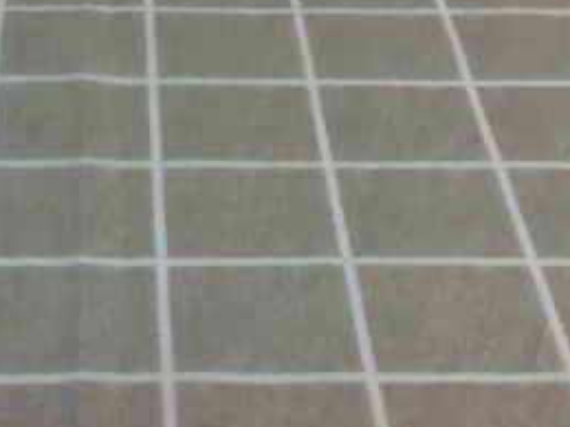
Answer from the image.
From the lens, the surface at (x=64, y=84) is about 39.1 centimeters away.
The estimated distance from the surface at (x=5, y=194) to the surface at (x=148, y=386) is 7.4 centimeters.
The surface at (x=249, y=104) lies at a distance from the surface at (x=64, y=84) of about 5.5 centimeters.
